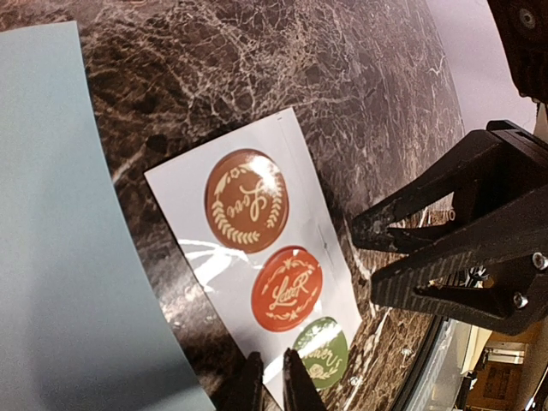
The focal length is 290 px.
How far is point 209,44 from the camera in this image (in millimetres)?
86

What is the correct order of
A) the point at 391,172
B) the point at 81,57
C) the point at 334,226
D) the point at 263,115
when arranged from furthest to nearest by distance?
the point at 391,172
the point at 334,226
the point at 263,115
the point at 81,57

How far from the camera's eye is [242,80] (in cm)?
9.5

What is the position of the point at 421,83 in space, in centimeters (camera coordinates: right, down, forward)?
(15.9, -12.6, 25.5)

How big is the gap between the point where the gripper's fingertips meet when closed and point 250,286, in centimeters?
2.9

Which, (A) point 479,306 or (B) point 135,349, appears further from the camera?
(A) point 479,306

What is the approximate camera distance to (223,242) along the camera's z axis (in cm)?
8.7

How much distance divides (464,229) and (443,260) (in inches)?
0.54

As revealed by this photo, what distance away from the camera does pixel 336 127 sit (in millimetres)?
133

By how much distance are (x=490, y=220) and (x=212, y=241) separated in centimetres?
8.9

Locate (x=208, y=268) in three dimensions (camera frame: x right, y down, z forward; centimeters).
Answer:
(-1.7, 1.8, 8.3)

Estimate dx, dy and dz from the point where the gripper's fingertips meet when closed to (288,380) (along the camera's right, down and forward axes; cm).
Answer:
(0.4, -0.5, -2.0)

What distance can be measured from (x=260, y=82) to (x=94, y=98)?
59 mm

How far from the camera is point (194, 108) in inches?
3.24

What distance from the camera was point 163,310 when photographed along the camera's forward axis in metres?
0.07

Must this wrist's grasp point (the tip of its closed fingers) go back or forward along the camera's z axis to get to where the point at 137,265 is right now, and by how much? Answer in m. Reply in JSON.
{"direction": "back", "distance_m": 0.025}

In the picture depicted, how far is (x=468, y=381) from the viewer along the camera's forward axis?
53.3cm

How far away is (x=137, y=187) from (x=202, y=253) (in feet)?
0.09

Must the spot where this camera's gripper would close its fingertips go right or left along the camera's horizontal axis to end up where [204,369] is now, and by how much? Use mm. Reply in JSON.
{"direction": "left", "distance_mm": 22}

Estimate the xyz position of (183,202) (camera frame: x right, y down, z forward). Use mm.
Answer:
(-23, -1, 78)

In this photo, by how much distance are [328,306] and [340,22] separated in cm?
15.5

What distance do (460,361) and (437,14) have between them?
0.68 metres

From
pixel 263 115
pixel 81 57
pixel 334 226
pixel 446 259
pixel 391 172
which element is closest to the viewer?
pixel 81 57

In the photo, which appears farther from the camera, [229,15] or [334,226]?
[334,226]

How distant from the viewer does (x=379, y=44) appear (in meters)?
0.18

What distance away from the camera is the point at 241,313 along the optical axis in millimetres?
91

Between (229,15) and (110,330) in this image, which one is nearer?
(110,330)
